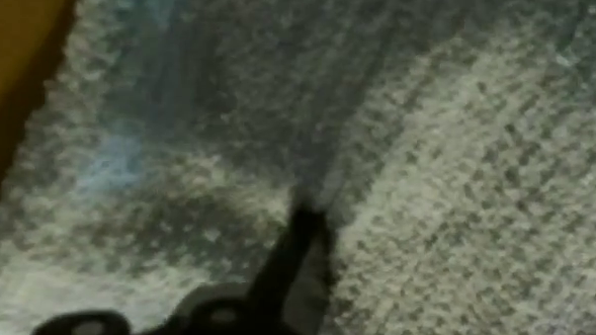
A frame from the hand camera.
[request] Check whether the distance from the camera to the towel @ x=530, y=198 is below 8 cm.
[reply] no
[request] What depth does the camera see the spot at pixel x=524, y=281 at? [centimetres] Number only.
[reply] 14.5
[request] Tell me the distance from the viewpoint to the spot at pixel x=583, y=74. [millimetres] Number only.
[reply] 127
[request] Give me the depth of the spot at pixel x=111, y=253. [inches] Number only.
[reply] 6.2
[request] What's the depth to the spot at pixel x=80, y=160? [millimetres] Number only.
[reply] 149
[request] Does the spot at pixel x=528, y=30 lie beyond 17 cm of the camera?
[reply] no
